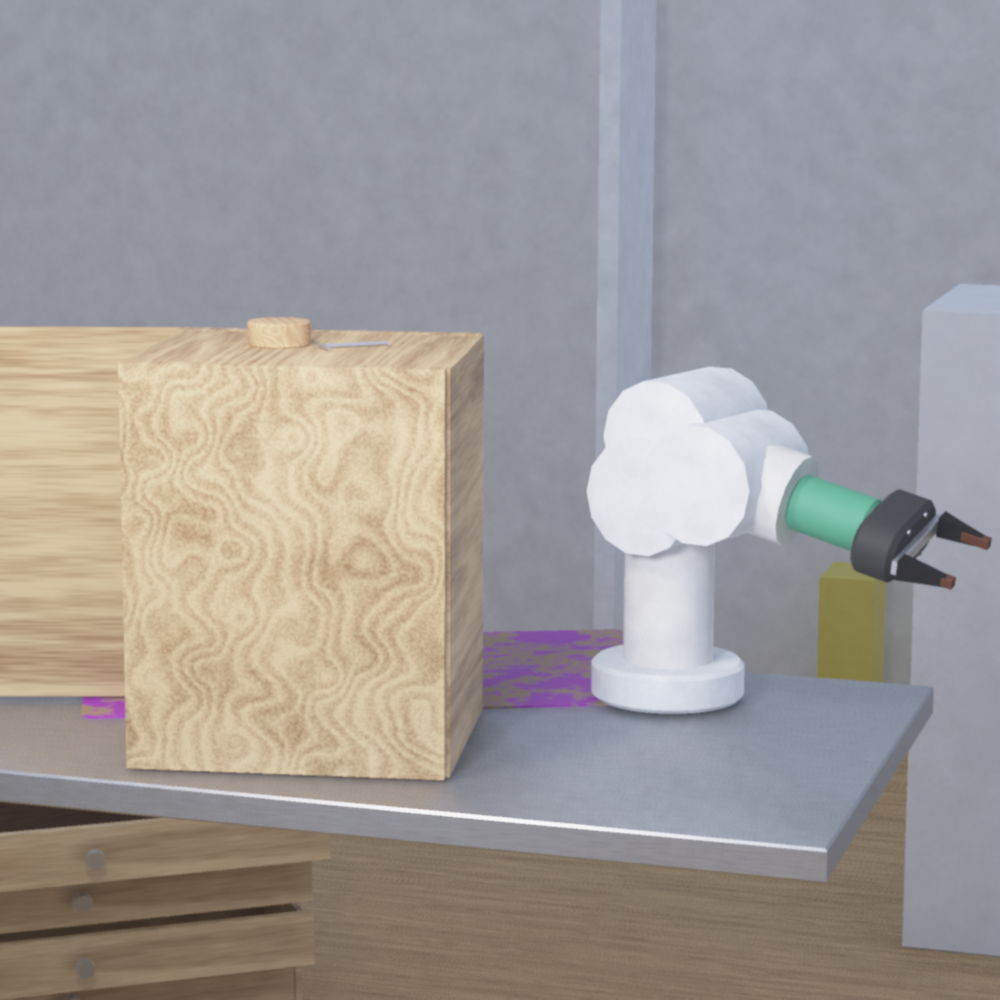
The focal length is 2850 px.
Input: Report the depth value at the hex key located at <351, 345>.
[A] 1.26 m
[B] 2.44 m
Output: B
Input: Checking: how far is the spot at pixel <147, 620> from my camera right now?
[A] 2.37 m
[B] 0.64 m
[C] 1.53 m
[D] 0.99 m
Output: A
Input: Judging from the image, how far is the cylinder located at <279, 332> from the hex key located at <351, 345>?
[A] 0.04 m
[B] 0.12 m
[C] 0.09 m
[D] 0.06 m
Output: D
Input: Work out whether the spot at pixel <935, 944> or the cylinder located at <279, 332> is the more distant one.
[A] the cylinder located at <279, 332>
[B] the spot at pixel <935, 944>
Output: B
